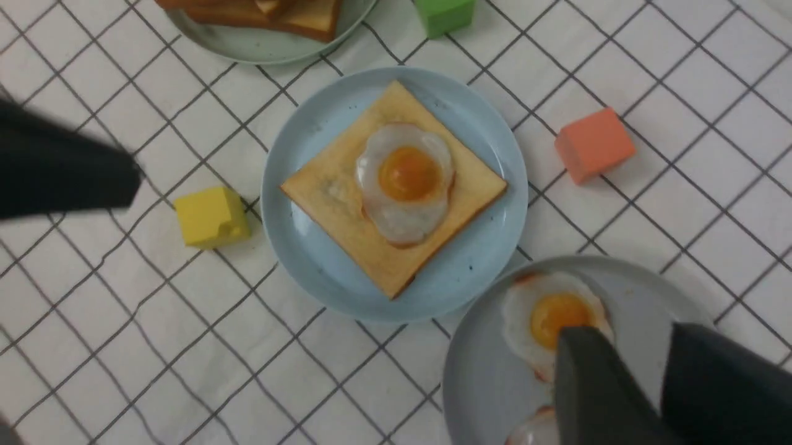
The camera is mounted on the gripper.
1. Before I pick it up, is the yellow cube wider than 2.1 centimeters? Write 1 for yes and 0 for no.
1
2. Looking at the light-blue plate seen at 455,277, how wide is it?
roughly 18.6 centimeters
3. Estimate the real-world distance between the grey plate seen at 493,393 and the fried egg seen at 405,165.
roughly 16.6 centimeters
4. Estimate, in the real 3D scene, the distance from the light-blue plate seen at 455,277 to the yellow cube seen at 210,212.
roughly 17.4 centimeters
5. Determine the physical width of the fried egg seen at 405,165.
roughly 6.5 centimeters
